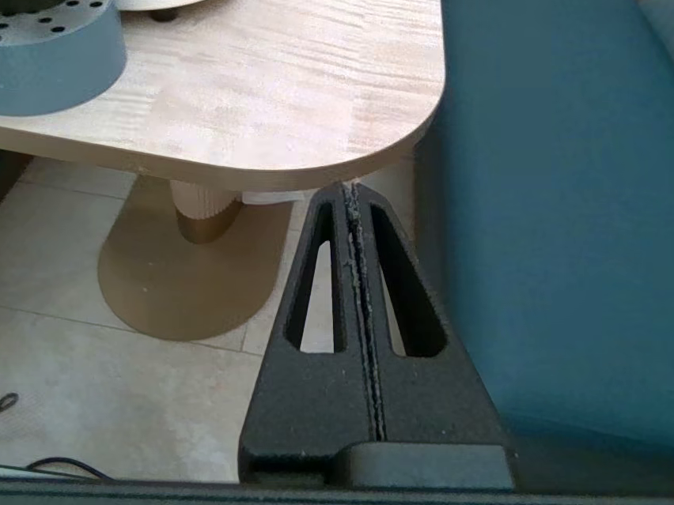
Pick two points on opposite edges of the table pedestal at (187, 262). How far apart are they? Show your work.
Real size ≈ 39.4 cm
Endpoints: (102, 247), (275, 279)
Size in the image = √((275 − 102)² + (279 − 247)²) = 176 px
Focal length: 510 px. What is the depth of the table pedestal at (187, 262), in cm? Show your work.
Depth = focal length × real size ÷ size in the image = 510 × 39.4 ÷ 176 = 114.2 cm
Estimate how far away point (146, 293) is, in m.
1.075
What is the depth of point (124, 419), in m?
0.915
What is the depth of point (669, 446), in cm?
54.1
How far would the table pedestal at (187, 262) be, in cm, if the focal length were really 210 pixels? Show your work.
Depth = focal length × real size ÷ size in the image = 210 × 39.4 ÷ 176 = 47.0 cm
